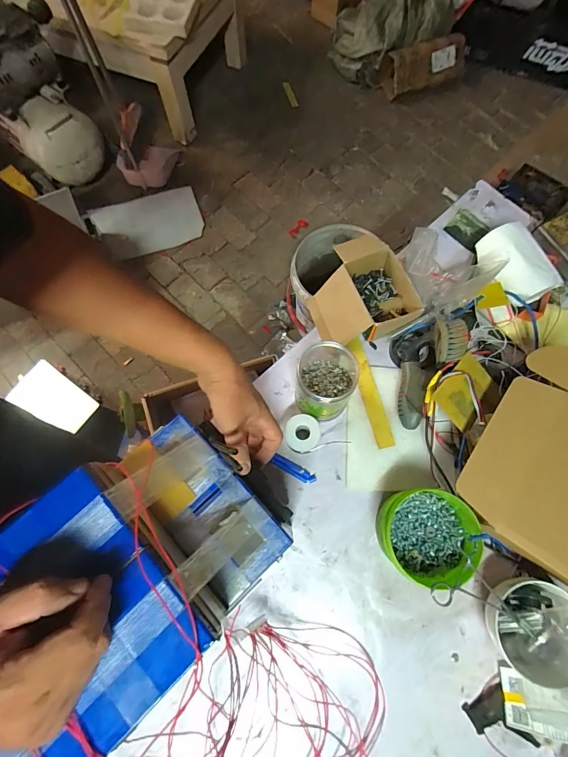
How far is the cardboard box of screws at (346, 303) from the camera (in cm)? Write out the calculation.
Edge pixels: (311, 316), (404, 269)
True size ≈ 17.8 cm
Apparent size = √((404 − 311)² + (316 − 269)²) = 104 px
Focal length ≈ 360 px
Distance from the camera = focal length × true size ÷ apparent size = 360 × 17.8 ÷ 104 = 61.6 cm
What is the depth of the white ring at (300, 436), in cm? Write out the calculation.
Edge pixels: (302, 413), (302, 453)
True size ≈ 6.1 cm
Apparent size = 453 − 413 = 40 px
Distance from the camera = focal length × true size ÷ apparent size = 360 × 6.1 ÷ 40 = 54.9 cm
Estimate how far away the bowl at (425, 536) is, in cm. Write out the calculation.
Edge pixels: (377, 538), (482, 538)
True size ≈ 14.3 cm
Apparent size = 482 − 377 = 105 px
Distance from the camera = focal length × true size ÷ apparent size = 360 × 14.3 ÷ 105 = 49.0 cm
